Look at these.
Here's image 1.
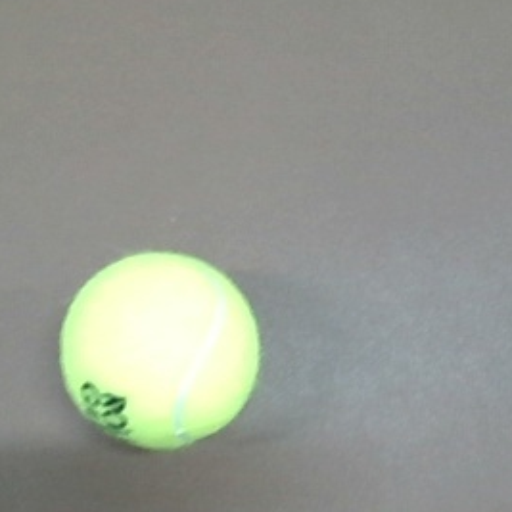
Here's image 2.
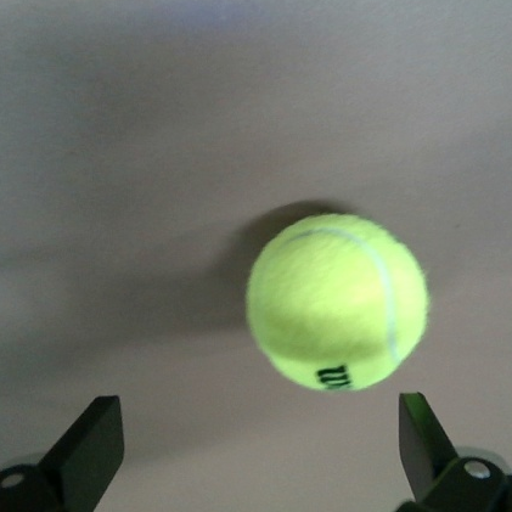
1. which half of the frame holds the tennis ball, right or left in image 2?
right
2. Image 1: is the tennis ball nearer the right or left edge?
left
